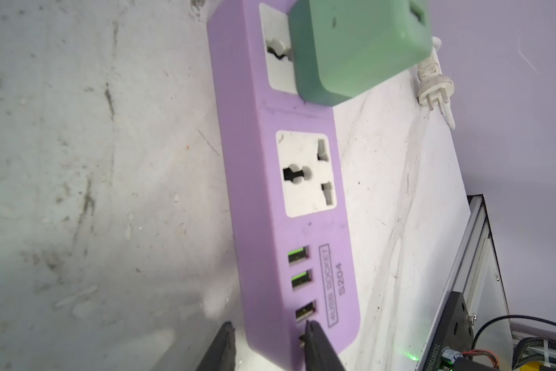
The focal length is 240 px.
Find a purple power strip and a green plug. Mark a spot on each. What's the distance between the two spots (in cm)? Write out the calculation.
Purple power strip: at (258, 111), depth ≈ 9.4 cm
Green plug: at (360, 35), depth ≈ 8.2 cm
Difference in the image plane ≈ 4.1 cm
Depth difference = 9.4 - 8.2 = 1.2 cm
Distance = √(difference in the image plane² + depth difference²) = √(4.1² + 1.2²) = 4.3 cm
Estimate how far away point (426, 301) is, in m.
0.244
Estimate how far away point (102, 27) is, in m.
0.090
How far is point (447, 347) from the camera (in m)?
0.245
